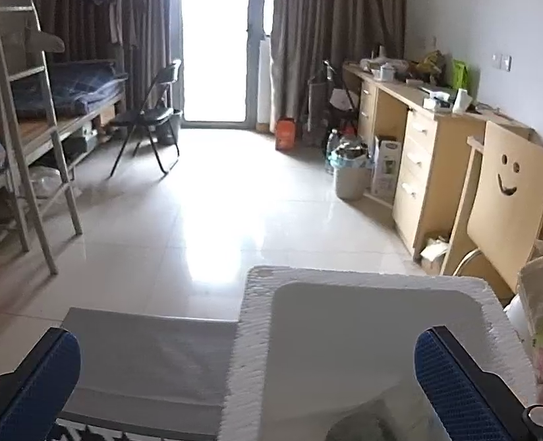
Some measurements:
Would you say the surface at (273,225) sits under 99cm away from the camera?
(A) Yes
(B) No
B
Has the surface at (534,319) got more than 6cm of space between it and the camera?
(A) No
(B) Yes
B
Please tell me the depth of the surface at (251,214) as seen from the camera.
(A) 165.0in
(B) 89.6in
B
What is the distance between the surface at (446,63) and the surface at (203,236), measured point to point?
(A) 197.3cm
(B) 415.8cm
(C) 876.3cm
A
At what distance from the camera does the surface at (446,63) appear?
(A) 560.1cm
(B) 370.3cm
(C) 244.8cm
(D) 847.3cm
C
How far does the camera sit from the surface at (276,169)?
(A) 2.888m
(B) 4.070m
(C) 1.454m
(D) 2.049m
A
